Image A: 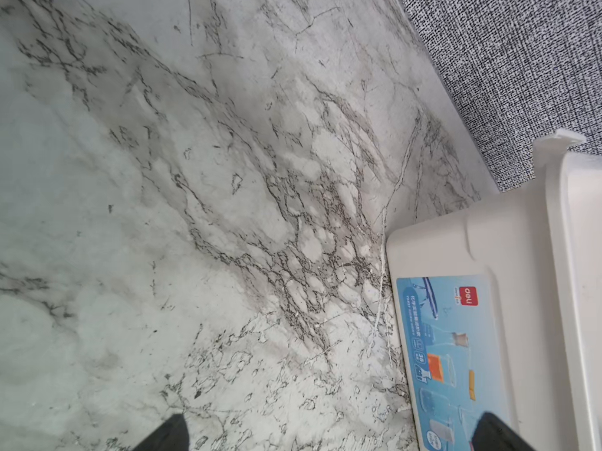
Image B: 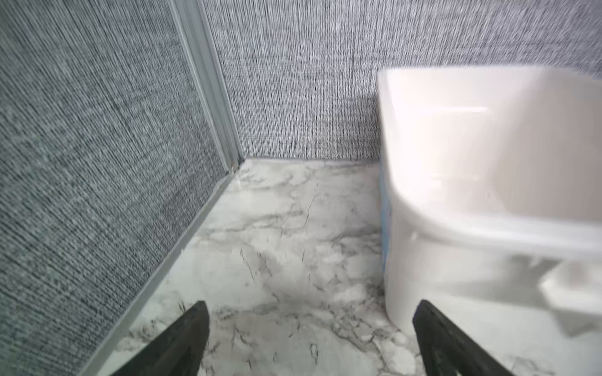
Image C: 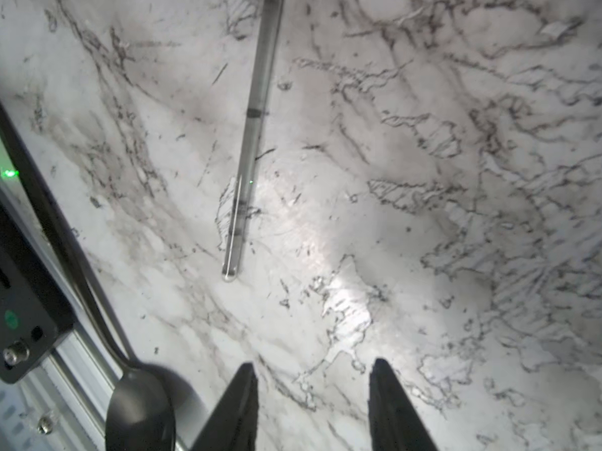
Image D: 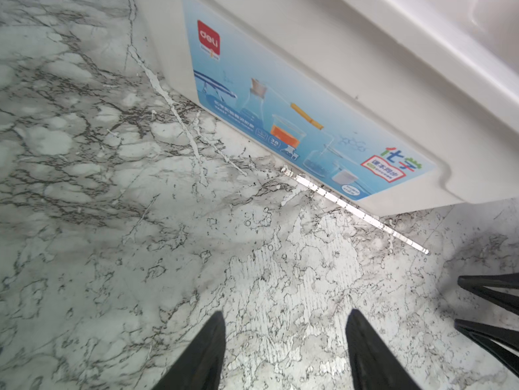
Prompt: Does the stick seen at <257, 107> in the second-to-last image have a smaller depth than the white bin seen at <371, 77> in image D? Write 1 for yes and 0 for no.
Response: 0

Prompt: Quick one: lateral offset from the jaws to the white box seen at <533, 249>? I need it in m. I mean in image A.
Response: right: 0.142

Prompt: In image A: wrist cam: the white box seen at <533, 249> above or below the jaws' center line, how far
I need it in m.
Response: up: 0.006

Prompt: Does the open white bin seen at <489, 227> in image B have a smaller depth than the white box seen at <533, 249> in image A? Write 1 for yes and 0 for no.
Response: 1

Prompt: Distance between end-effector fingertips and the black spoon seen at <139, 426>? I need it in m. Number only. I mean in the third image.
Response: 0.122

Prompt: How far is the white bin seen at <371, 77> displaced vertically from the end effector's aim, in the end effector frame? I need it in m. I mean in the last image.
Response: up: 0.087

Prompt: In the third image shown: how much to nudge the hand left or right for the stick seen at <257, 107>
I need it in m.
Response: left: 0.018

